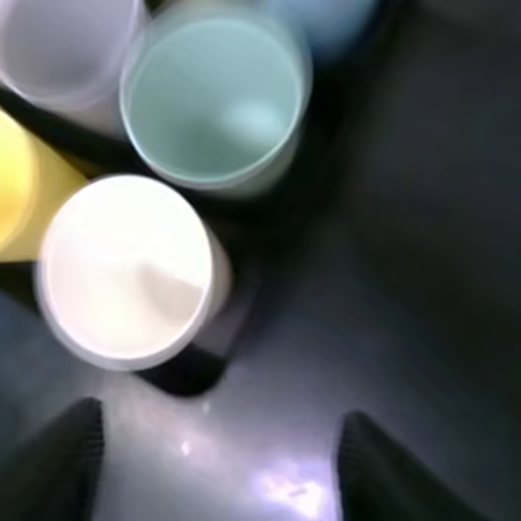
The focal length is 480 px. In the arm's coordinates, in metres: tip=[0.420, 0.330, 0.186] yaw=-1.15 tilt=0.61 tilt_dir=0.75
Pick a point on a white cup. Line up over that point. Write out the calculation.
White cup: pixel (132, 280)
Spot straight below the gripper: (288, 344)
Gap right in the image ≈ -0.057 m
Gap up in the image ≈ 0.031 m
Image right, in the arm's axes = (cos(yaw), sin(yaw)) = (cos(-1.15), sin(-1.15)) = (0.408, -0.913)
Image up, in the arm's axes = (-sin(yaw), cos(yaw)) = (0.913, 0.408)
Move = gap right · image right + gap up · image up = -0.057 · (0.408, -0.913) + 0.031 · (0.913, 0.408) = (0.005, 0.065) m
New position = tip + move = (0.420, 0.330) + (0.005, 0.065) = (0.425, 0.395) m
Length of the move = √(0.005² + 0.065²) = 0.065 m
Lined up to begin with (within 0.02 m)? 0.065 ≥ 0.02, so no
